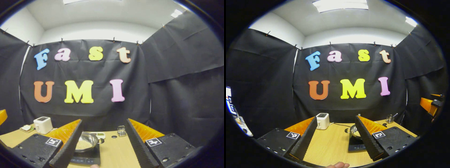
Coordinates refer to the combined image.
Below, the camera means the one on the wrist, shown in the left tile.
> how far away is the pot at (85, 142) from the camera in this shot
18.7 inches
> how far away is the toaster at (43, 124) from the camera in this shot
19.8 inches
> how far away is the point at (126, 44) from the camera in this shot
50.2 inches
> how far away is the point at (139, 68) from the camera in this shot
45.1 inches
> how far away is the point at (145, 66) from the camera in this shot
45.7 inches
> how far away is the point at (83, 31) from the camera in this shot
59.1 inches
